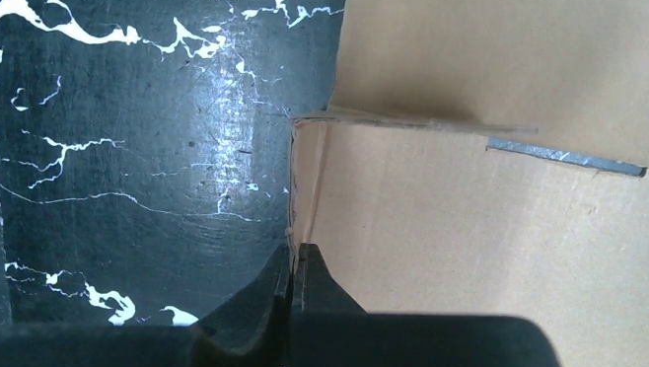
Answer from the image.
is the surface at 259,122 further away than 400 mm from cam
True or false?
false
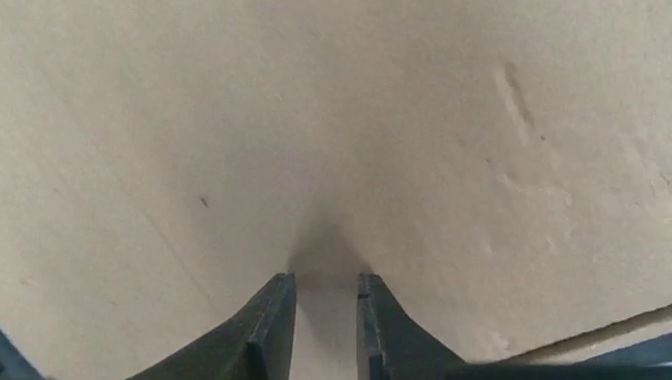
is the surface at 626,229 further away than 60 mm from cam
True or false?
true
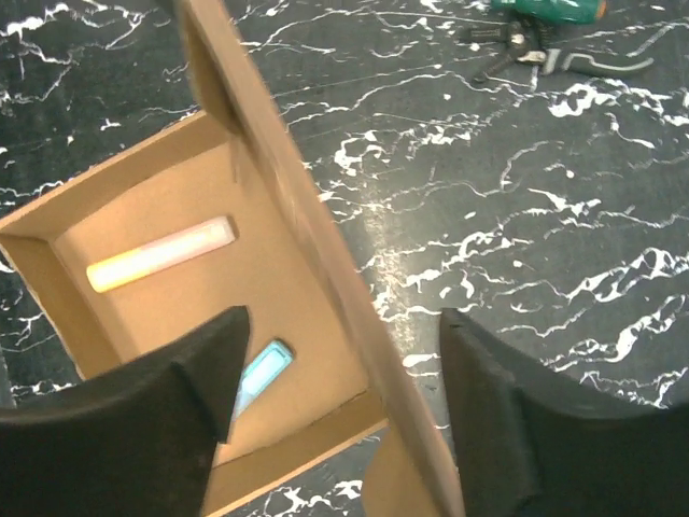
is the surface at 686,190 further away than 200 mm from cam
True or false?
true
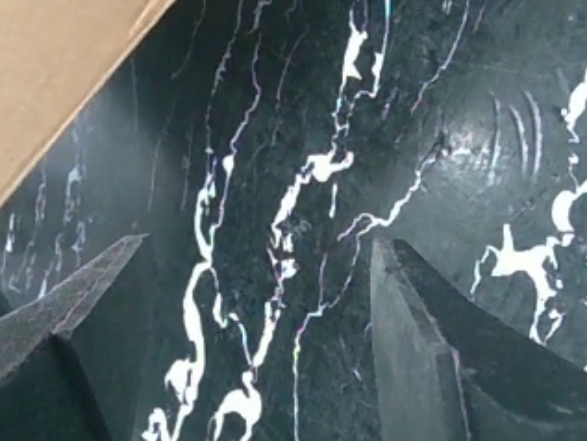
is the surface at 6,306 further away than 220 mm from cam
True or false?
true
